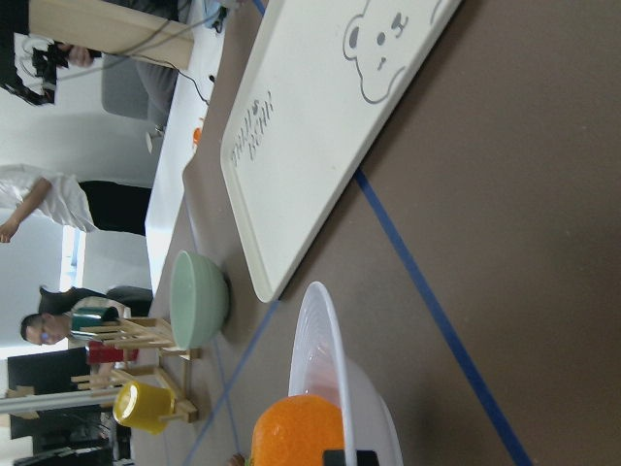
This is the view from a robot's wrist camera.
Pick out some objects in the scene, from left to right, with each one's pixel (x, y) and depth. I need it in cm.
1. dark green mug: [84, 316], 89.5 cm
2. yellow mug: [138, 405], 70.7 cm
3. light green bowl: [199, 303], 56.3 cm
4. orange fruit: [297, 430], 20.1 cm
5. white rectangular tray: [321, 80], 41.9 cm

